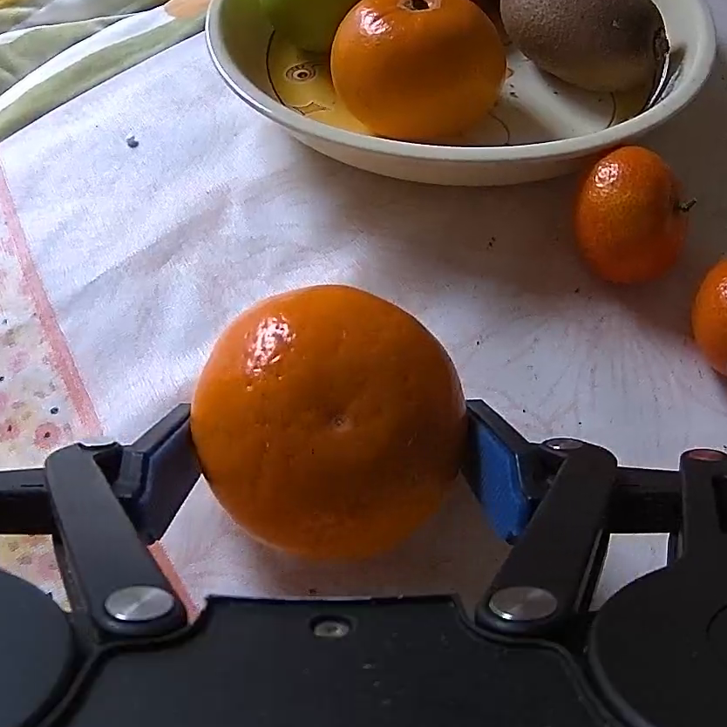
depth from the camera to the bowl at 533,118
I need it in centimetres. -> 22 cm from the camera.
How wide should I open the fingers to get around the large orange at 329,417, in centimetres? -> I'd put it at 6 cm.
